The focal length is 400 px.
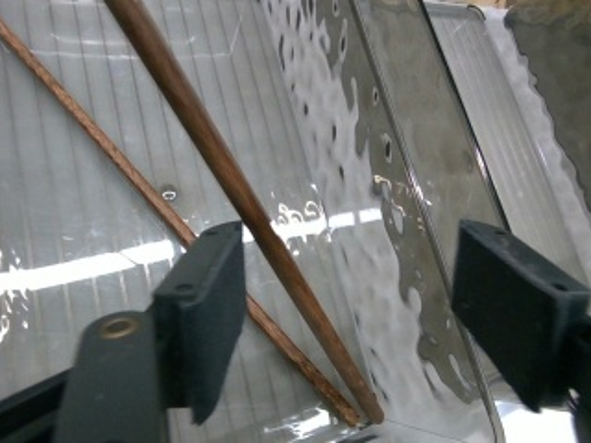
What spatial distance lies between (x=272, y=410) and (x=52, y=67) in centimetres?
18.5

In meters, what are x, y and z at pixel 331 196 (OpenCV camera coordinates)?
(0.018, -0.012, 0.199)

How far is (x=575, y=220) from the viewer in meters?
0.272

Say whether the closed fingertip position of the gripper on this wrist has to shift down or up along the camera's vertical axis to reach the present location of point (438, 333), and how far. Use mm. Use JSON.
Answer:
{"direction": "down", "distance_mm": 33}

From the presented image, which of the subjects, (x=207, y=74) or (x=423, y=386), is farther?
(x=207, y=74)

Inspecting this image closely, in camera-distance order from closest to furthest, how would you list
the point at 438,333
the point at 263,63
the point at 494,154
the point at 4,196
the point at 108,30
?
the point at 438,333, the point at 4,196, the point at 108,30, the point at 263,63, the point at 494,154

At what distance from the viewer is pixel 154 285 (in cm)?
17.5

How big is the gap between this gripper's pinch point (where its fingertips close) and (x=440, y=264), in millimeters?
42

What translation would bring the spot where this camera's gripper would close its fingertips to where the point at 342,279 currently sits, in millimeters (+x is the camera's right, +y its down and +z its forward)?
(8, 22, 88)

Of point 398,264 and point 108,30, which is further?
point 108,30

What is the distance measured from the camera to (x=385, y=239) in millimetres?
162

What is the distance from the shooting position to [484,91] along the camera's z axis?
0.947 feet

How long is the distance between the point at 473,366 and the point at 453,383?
2.9cm

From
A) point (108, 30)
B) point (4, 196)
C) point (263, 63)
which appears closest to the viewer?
point (4, 196)

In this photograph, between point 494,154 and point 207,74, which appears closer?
point 207,74

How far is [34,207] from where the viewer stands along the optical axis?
16.9 cm

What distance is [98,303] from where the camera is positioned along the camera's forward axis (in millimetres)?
166

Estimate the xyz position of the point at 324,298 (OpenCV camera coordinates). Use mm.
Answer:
(14, 38, 197)

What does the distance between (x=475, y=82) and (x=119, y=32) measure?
0.237m

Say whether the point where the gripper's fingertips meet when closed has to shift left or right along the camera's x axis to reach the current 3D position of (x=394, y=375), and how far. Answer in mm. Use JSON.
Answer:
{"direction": "right", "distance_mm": 27}

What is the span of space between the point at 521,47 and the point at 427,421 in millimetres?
292

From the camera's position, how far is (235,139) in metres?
0.208

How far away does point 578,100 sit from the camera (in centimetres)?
26.5

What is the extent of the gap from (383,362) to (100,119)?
17.1cm

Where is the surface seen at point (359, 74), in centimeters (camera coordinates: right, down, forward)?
(2.6, -6.0, 16.3)

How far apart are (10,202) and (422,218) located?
16.2 cm

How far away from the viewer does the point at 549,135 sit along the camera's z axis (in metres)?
0.285
